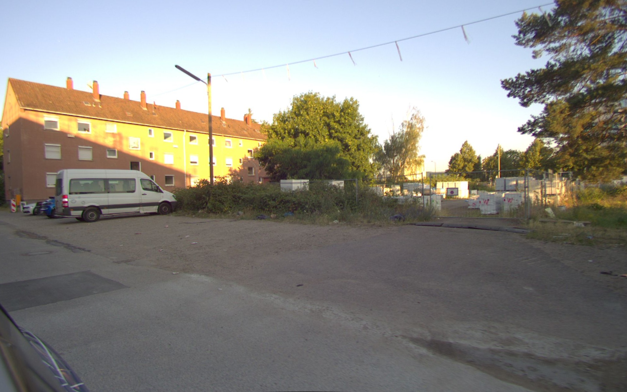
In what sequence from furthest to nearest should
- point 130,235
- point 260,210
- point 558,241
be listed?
point 260,210 > point 130,235 > point 558,241

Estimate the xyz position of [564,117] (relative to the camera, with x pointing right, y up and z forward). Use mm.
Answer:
(13385, 3938, 17048)

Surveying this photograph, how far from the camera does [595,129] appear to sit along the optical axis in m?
18.8

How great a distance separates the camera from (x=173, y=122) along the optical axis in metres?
43.8

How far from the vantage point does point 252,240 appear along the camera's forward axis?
9.28m

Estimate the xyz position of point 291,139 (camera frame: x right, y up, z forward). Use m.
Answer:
(-1.53, 4.85, 29.34)

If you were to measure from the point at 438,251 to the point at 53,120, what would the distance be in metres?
39.7

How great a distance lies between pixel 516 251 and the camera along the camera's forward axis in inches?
271

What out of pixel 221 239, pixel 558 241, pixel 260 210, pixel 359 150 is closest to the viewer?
pixel 558 241

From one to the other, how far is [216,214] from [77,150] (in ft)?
89.2

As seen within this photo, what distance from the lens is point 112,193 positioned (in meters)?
17.8

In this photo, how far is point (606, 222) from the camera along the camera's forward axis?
10.8m

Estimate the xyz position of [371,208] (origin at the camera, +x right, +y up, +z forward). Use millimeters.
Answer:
(2657, -567, 13747)

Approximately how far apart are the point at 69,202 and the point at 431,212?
18166 millimetres

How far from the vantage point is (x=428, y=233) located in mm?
9283

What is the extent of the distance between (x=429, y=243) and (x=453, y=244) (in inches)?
21.0

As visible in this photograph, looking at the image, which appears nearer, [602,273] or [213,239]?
[602,273]

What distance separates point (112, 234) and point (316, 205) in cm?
806

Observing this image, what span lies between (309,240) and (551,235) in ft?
20.5

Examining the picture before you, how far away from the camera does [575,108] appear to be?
17.4 m

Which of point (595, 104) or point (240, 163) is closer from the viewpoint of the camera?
point (595, 104)

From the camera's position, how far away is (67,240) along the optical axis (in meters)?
10.5

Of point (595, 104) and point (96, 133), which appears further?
point (96, 133)
